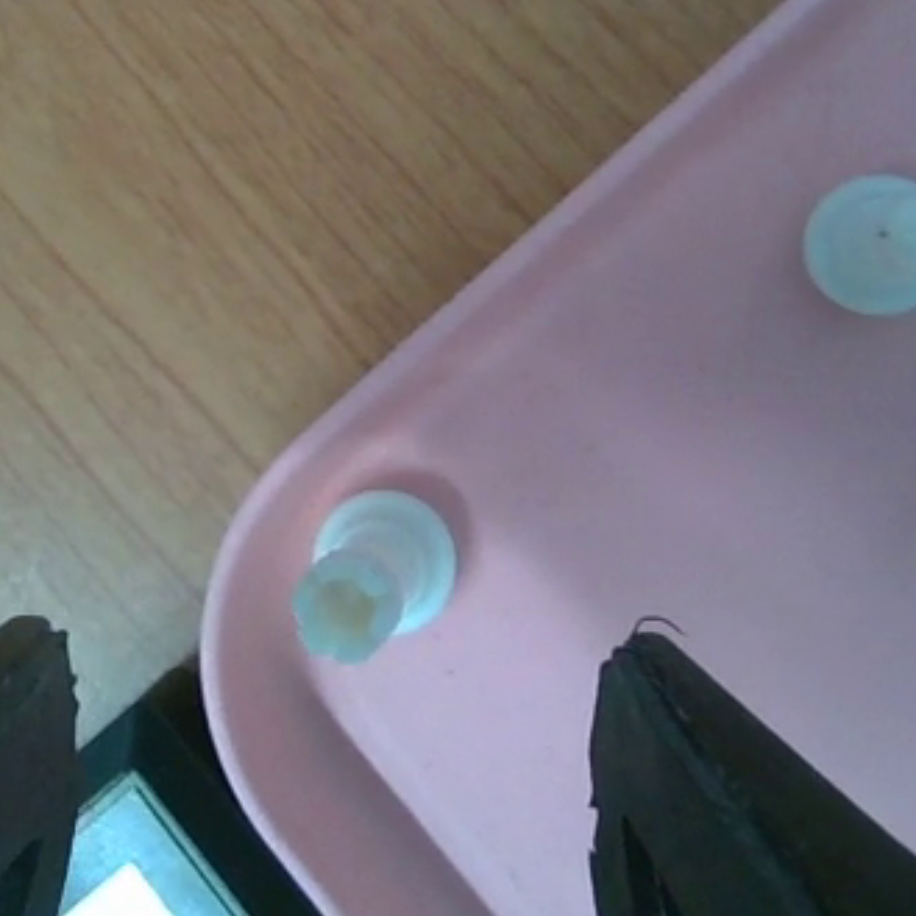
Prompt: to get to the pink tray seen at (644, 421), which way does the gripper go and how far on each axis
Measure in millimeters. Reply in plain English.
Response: For the tool tip to get to the pink tray, move it 36 mm right, 1 mm up and 42 mm forward.

